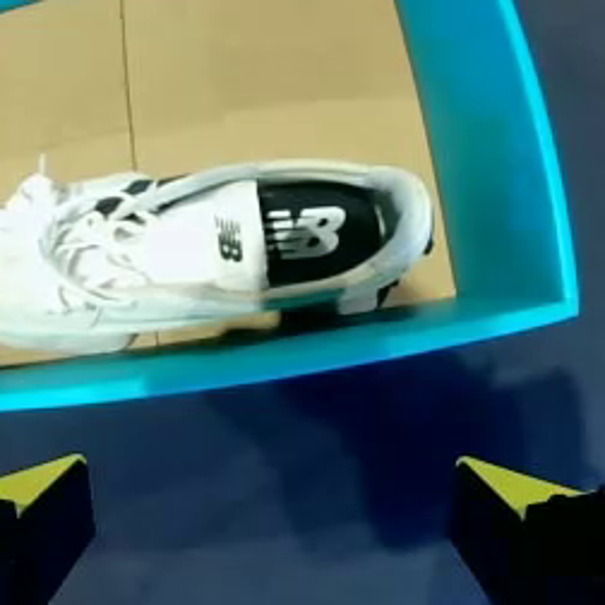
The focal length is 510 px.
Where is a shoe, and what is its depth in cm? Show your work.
Pixel: (99, 262)
Endpoints: (187, 175), (195, 324)
Size in the image = √((195 − 187)² + (324 − 175)²) = 149 px
True size ≈ 7.3 cm
Distance = focal length × true size ÷ size in the image = 510 × 7.3 ÷ 149 = 25.0 cm
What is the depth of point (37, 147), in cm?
33.1
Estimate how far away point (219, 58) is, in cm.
33.9
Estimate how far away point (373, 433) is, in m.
0.343
